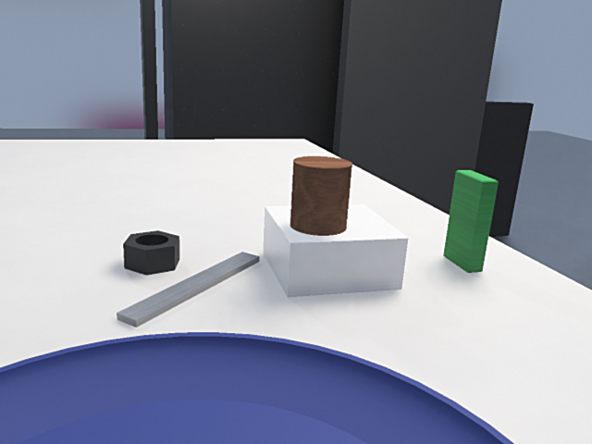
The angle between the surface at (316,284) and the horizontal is 90°.
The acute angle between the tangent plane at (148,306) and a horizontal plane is 0°.
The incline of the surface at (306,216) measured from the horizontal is 90°.
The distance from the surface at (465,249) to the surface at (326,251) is 11 centimeters.
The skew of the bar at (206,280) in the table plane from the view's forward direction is 30°.
